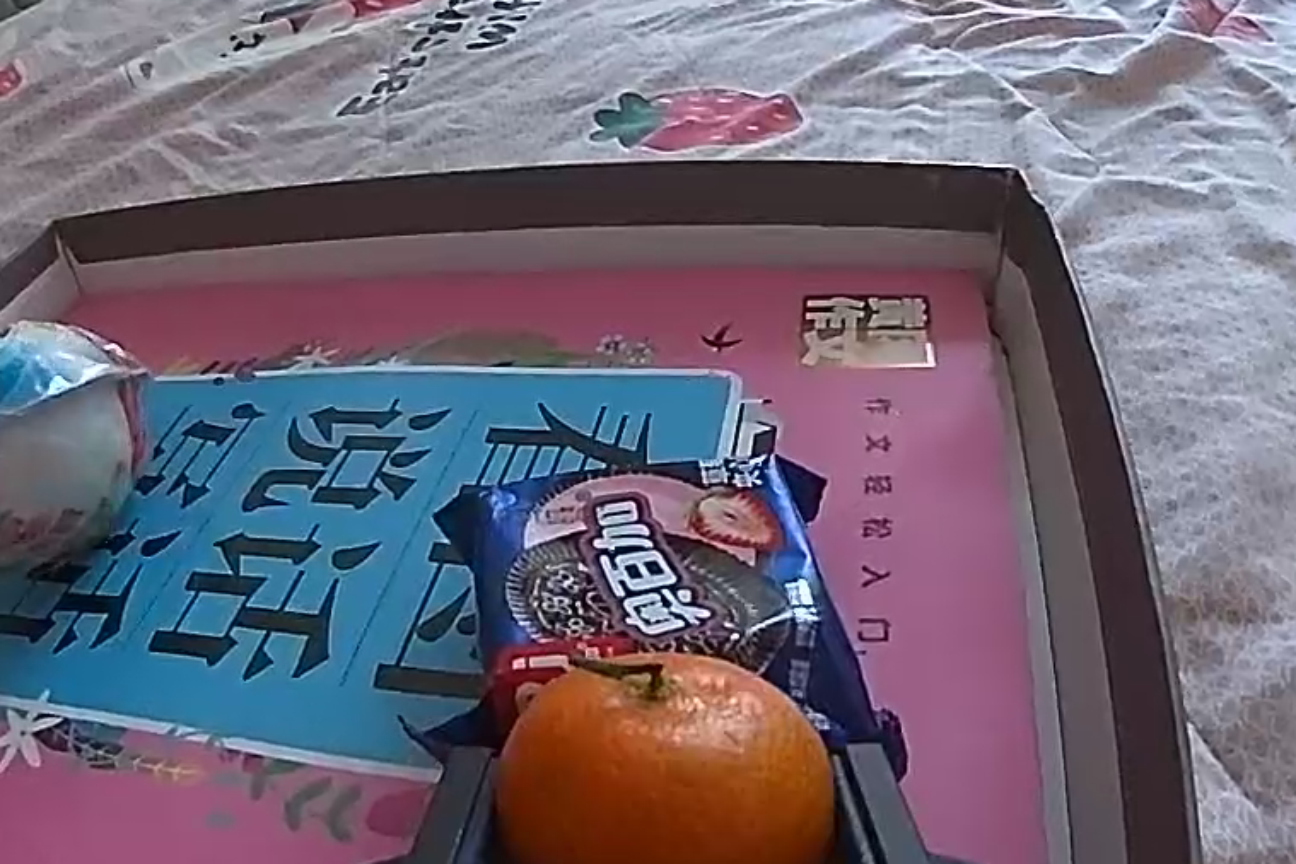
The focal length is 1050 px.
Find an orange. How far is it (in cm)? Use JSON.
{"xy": [665, 798], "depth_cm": 10.0}
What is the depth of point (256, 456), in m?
0.230
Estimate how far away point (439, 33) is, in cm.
45.6
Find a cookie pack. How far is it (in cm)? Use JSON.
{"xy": [659, 595], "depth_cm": 14.8}
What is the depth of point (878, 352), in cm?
23.7
